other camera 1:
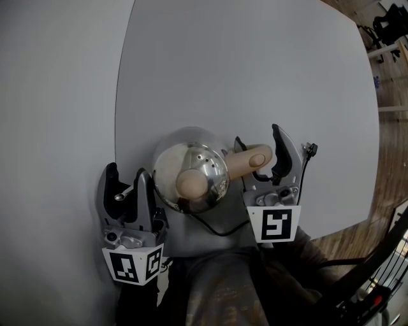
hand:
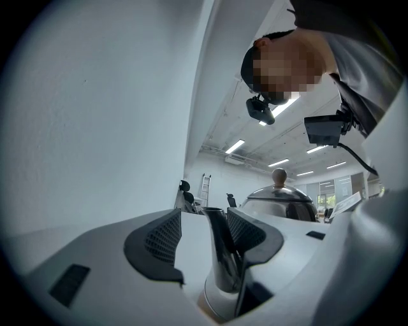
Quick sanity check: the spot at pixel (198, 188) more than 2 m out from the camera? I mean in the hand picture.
yes

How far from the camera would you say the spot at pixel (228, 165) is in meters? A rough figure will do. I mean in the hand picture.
~5.2 m

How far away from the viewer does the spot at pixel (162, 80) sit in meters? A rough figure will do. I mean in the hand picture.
~0.1 m

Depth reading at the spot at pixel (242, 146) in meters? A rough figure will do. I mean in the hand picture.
~4.2 m

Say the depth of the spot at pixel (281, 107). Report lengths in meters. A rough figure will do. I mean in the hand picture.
~1.6 m

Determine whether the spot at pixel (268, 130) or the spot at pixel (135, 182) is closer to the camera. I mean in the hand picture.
the spot at pixel (135, 182)

